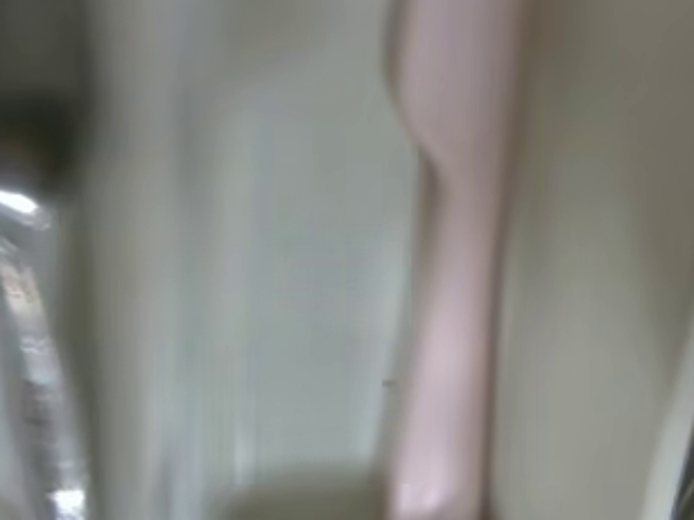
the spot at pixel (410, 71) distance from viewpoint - 0.141 meters
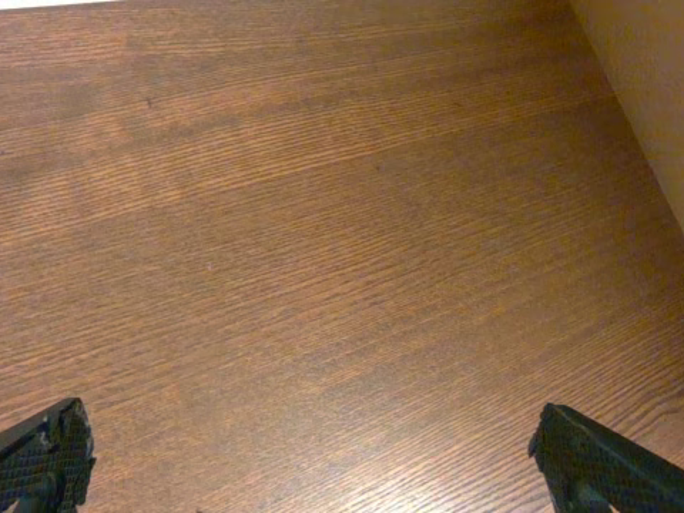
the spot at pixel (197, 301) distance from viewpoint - 0.271 meters
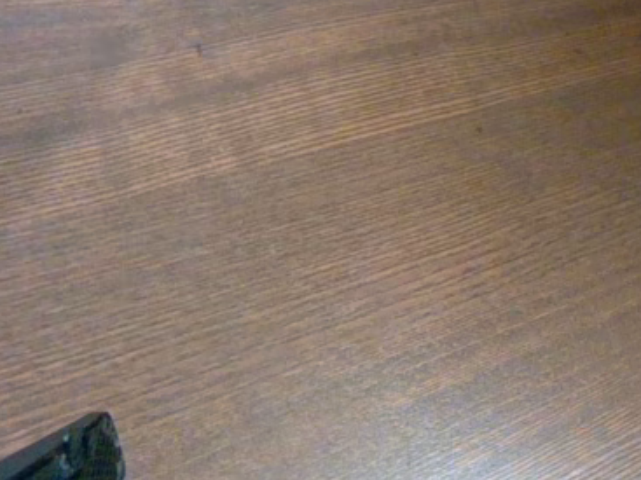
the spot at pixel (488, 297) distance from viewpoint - 0.306 meters
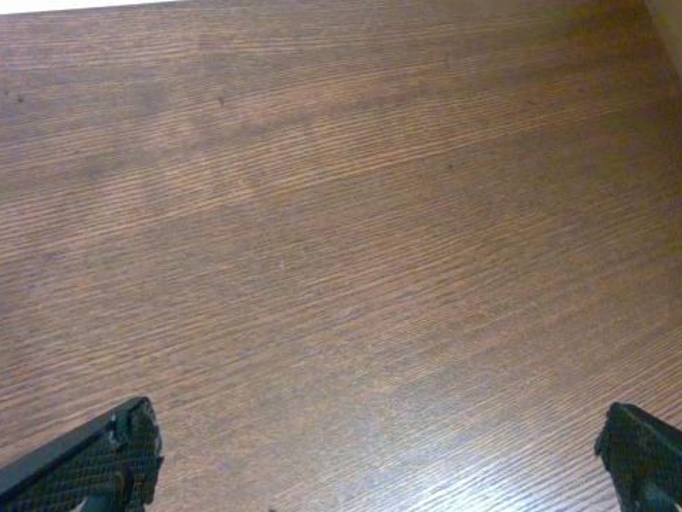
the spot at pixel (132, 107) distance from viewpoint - 0.298 meters
